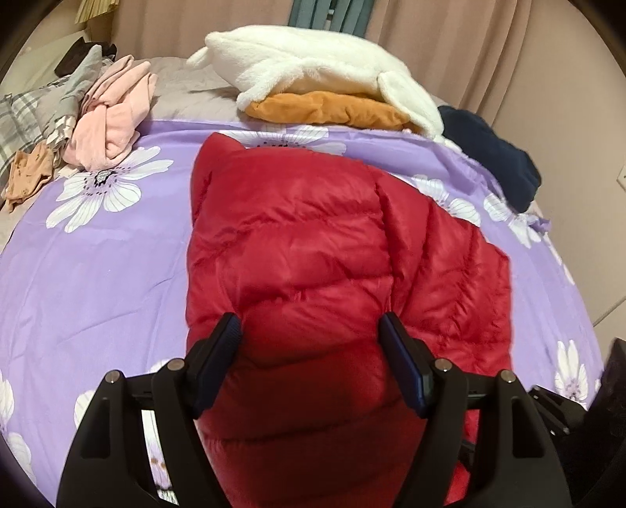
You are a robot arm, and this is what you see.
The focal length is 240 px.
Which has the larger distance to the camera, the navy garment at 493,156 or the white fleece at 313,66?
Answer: The navy garment.
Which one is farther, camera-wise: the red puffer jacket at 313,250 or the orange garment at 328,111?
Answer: The orange garment.
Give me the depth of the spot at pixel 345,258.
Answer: Approximately 0.115 m.
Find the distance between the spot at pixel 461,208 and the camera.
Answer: Approximately 0.427 m.
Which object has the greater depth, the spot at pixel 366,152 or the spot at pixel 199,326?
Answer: The spot at pixel 366,152.
